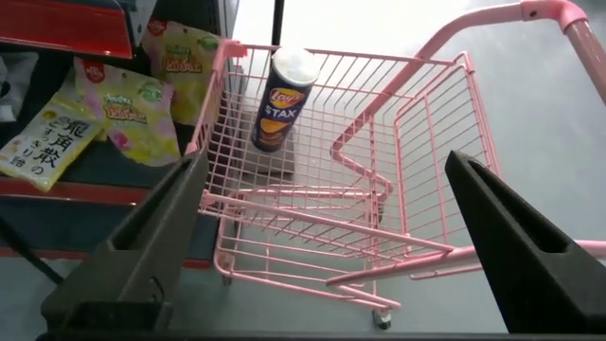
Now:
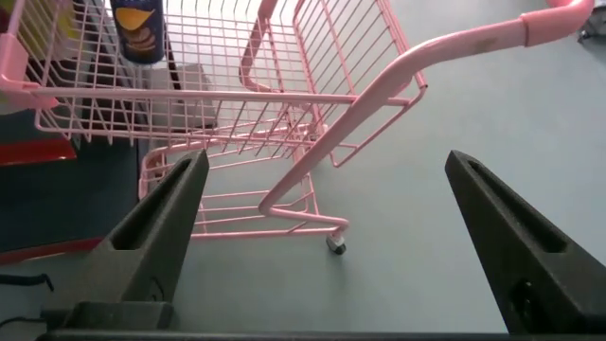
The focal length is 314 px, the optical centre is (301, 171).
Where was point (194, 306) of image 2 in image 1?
out of view
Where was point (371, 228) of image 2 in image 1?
[420, 310]
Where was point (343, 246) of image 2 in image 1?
[388, 323]
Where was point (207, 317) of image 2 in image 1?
out of view
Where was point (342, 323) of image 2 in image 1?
out of view
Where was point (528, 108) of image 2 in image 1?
out of view
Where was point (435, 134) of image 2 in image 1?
hidden
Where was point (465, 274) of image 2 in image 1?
out of view
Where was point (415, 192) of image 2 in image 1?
[472, 283]
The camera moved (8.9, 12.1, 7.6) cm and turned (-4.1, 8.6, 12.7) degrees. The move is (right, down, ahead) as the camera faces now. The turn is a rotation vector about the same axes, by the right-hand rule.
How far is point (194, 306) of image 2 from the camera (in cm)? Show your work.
Match in image 1: out of view, so can't triangulate
Depth by eye ≈ 90.4 cm
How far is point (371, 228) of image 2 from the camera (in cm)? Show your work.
Match in image 1: (420, 310)
Lens distortion: small
Without the rotation = (420, 310) rotated by (4.1, -8.6, -12.7) degrees = (390, 256)
Parallax in y = 256 − 228 = 28 px
Pixels from centre = 256 − 171 = 85 px
Depth = (focal length × move down − pixels from centre × move ahead) ÷ parallax = (314 × 12.1 − 85 × 7.6) ÷ 28 = (3799.4 − 646) ÷ 28 = 3153.4 ÷ 28 = 112.6 cm
